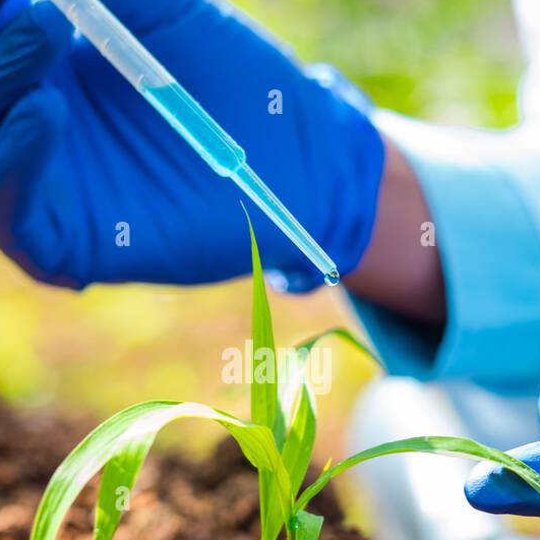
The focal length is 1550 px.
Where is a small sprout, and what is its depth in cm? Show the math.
Pixel: (275, 471)
Edge pixels: (37, 523), (524, 464)
Size in the image = √((524 - 37)² + (523 - 464)²) = 491 px
Physical size ≈ 11.9 cm
Distance from the camera = focal length · physical size / size in the image = 1550 · 11.9 / 491 = 37.6 cm
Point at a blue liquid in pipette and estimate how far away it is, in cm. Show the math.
Pixel: (236, 167)
Edge pixels: (157, 87), (339, 281)
Size in the image = √((339 - 157)² + (281 - 87)²) = 266 px
Physical size ≈ 7.3 cm
Distance from the camera = focal length · physical size / size in the image = 1550 · 7.3 / 266 = 42.5 cm
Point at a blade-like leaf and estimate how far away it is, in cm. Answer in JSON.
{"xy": [264, 386], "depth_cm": 38.6}
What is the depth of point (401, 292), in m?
0.561
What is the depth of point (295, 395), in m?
0.400
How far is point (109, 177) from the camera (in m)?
0.508
